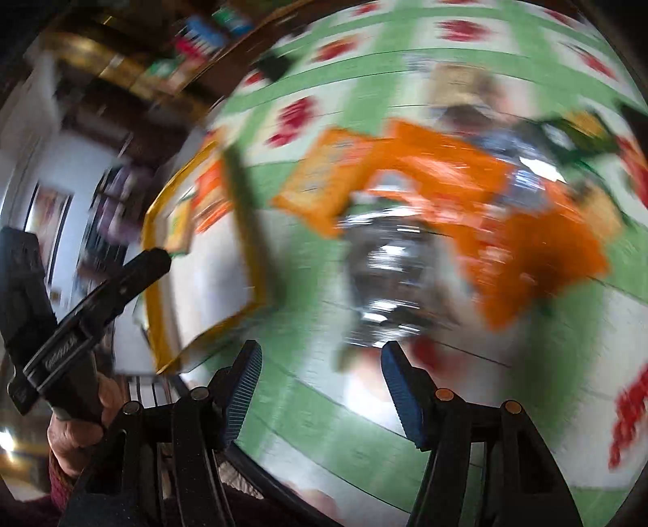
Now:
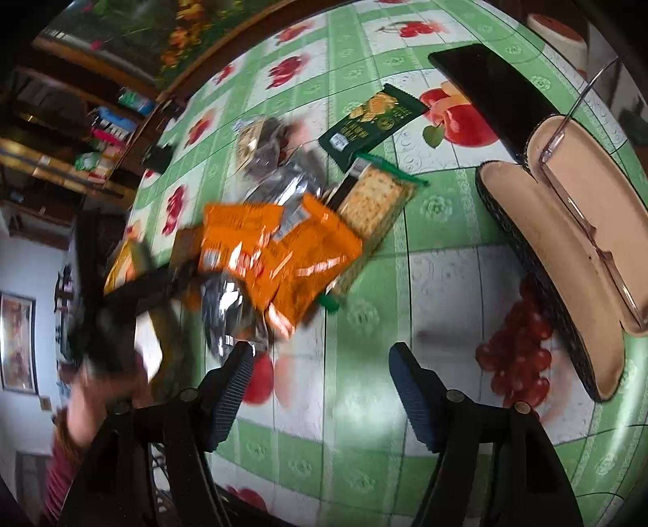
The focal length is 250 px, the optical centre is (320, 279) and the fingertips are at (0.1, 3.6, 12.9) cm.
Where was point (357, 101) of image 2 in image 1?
[560, 103]
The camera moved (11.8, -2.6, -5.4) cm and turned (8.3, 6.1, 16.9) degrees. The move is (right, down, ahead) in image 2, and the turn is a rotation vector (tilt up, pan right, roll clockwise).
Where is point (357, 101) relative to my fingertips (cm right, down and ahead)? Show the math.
In image 1: (560, 103)
Lens distortion: too large to triangulate
Depth by eye ≈ 19.0 cm
Right of the camera ≈ 3.5 cm
Down from the camera ≈ -16.9 cm
Offset = (right, down, depth) - fingertips = (3.5, -16.9, 19.0) - (0.1, 3.6, 12.9) = (3.4, -20.5, 6.1) cm
Would closing now pinch that exact spot? no
